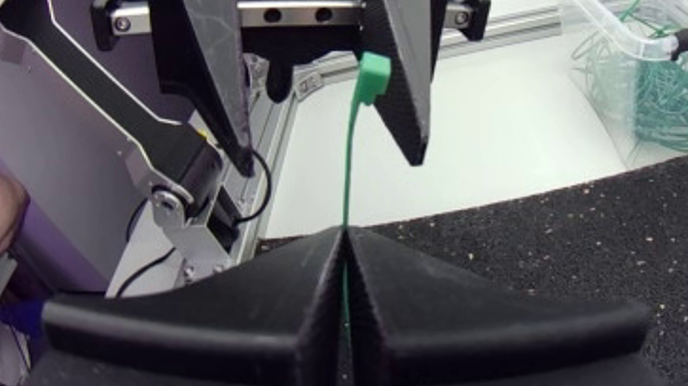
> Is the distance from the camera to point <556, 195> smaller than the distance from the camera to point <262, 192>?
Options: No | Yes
Yes
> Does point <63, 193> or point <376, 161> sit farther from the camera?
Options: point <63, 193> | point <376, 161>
point <63, 193>
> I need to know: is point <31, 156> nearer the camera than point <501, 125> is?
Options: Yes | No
No
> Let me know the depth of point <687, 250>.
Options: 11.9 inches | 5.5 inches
11.9 inches
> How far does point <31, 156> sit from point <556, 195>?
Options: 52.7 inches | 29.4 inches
52.7 inches
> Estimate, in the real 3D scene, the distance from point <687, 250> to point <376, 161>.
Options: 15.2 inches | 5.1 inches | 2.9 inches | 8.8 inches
15.2 inches
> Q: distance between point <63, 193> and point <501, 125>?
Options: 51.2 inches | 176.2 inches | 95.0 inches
51.2 inches
